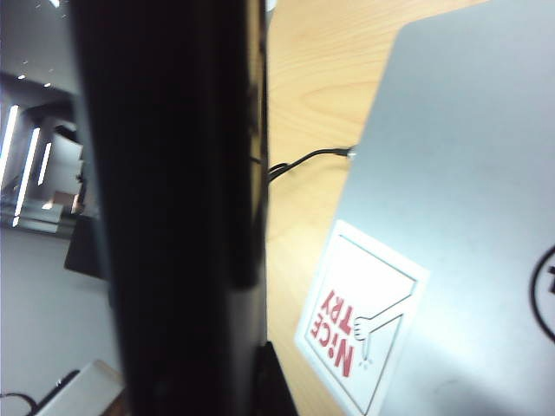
Operator: Would the silver laptop be to the right of the fingers in this picture?
Robot: Yes
Operator: What's the sideways direction that gets the gripper clear of the sticker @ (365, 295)?
Robot: Left
Operator: If the robot picked up the silver laptop and carried it over to the sticker, would it move up or down in the image?
Robot: Down
